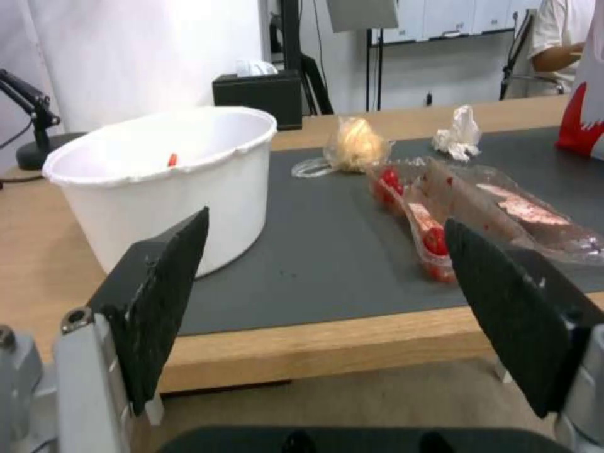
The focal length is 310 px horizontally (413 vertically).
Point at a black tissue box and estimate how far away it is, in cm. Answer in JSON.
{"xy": [275, 93], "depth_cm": 68.3}
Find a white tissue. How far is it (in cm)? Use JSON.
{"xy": [458, 142], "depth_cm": 50.6}
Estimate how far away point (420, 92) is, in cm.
304.3
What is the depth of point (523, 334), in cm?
8.2
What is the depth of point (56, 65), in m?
0.745
